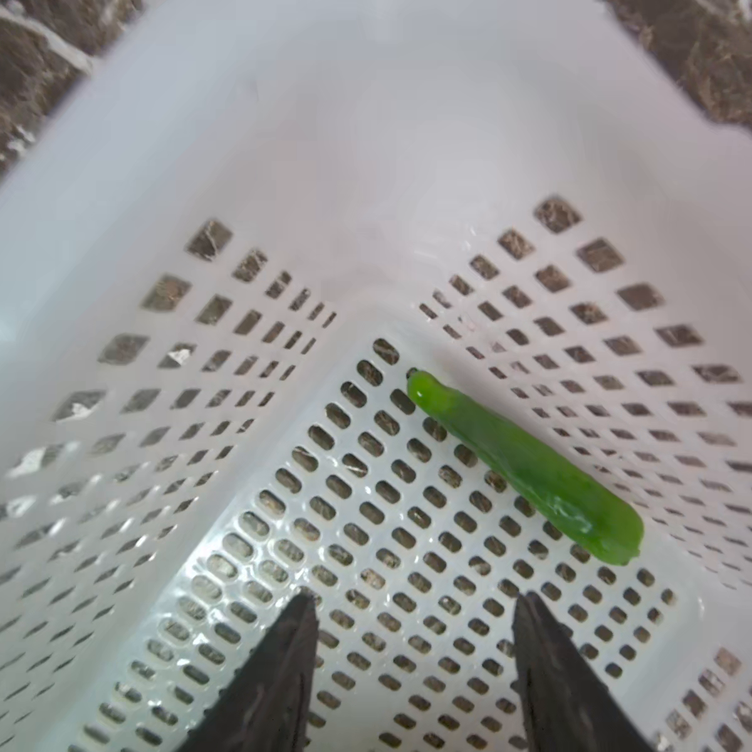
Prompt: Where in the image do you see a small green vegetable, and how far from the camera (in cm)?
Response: (526, 469), 15.2 cm

